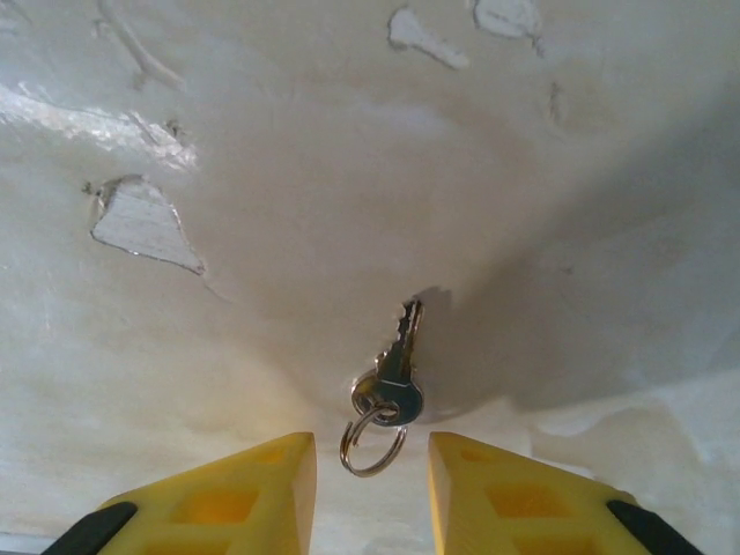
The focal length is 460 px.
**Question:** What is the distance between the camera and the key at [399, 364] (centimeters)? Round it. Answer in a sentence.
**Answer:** It's roughly 8 cm from the lens.

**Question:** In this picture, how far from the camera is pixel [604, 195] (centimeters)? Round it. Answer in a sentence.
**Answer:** It's about 7 cm away.

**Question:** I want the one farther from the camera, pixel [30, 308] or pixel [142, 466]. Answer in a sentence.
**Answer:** Pixel [142, 466] is further.

